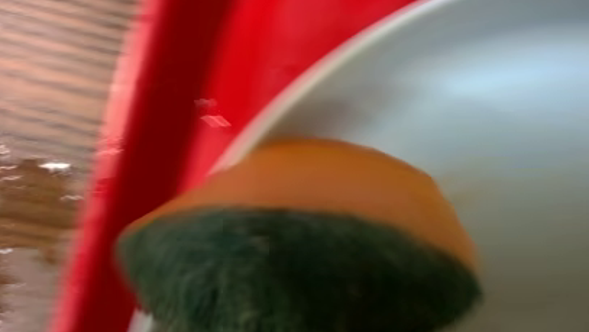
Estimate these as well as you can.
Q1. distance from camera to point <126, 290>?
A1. 0.092 metres.

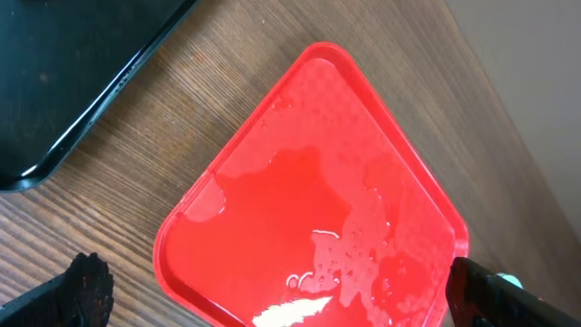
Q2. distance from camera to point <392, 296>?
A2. 0.444 metres.

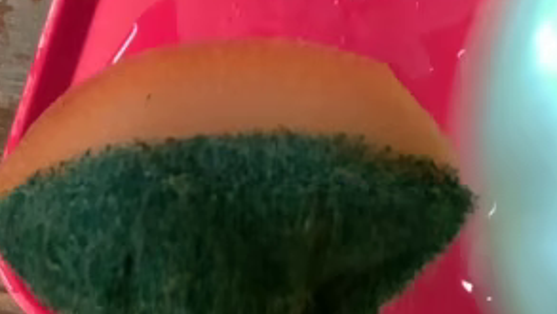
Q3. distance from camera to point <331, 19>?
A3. 0.243 metres.

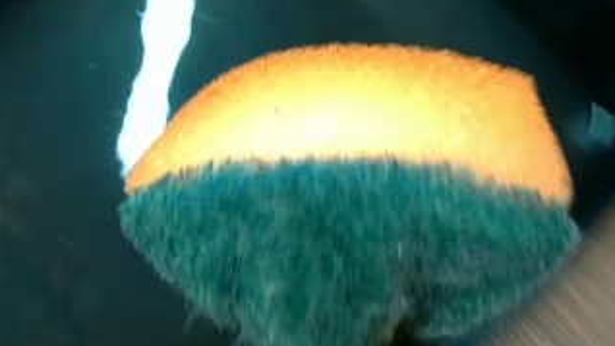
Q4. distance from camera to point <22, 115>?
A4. 0.202 metres.

